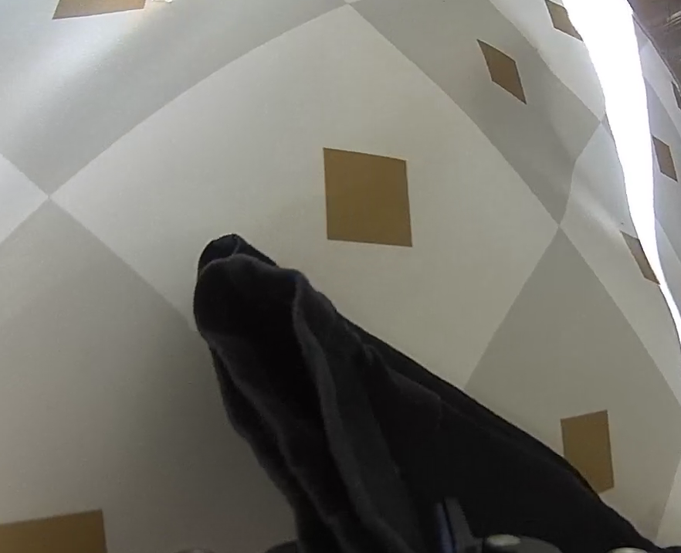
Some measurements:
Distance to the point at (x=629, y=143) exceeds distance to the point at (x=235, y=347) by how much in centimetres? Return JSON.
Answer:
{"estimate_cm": 31.9}
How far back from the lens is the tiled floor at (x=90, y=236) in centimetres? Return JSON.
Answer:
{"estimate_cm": 17.8}
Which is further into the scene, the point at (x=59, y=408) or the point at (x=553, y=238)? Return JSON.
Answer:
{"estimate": "point at (x=553, y=238)"}
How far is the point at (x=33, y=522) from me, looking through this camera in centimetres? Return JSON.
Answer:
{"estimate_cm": 13.5}
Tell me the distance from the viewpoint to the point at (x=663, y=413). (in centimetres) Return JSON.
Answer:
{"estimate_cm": 31.2}
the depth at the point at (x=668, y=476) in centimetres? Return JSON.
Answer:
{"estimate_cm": 29.8}
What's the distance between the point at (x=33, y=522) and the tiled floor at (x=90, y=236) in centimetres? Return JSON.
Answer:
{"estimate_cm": 9.1}
